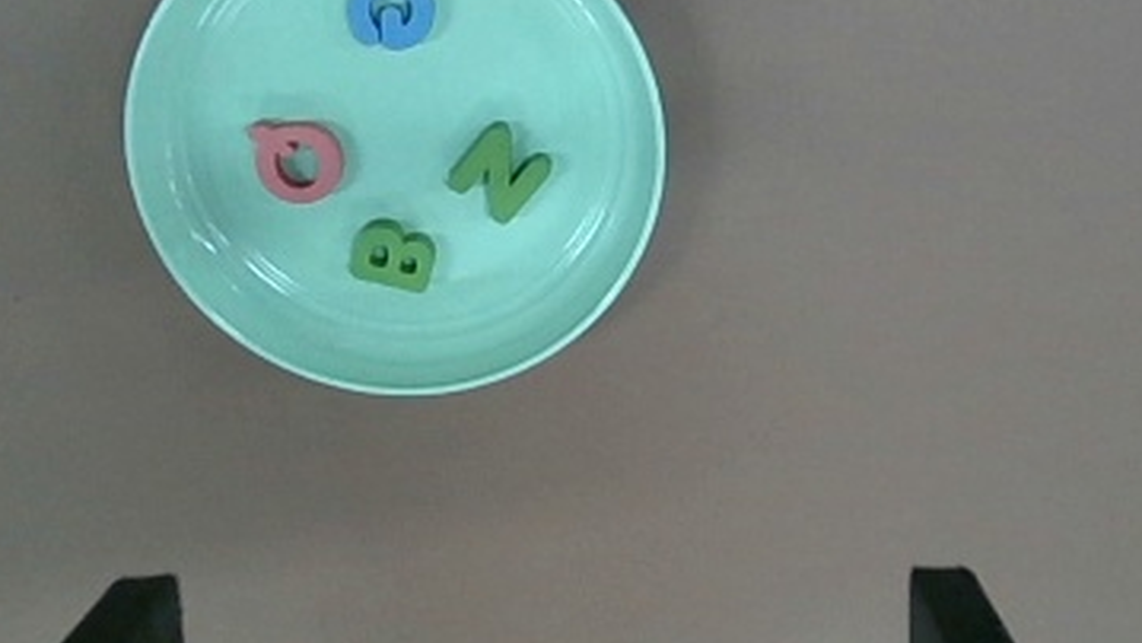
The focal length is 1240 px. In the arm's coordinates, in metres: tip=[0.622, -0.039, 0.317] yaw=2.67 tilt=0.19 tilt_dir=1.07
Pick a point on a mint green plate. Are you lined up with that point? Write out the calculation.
Mint green plate: pixel (532, 46)
Where the gripper would land: (594, 56)
Offset right in the picture: about -0.023 m
Offset up in the picture: about 0.004 m
Picture right, in the arm's axes = (cos(yaw), sin(yaw)) = (cos(2.67), sin(2.67)) = (-0.891, 0.454)
Picture up, in the arm's axes = (-sin(yaw), cos(yaw)) = (-0.454, -0.891)
Move = offset right * picture right + offset up * picture up = -0.023 * (-0.891, 0.454) + 0.004 * (-0.454, -0.891) = (0.019, -0.014) m
Goal = tip + move = (0.622, -0.039) + (0.019, -0.014) = (0.641, -0.053) m
Length of the move = sqrt(0.019^2 + (-0.014)^2) = 0.024 m
Lined up (within 0.02 m)? 0.024 >= 0.02, so no
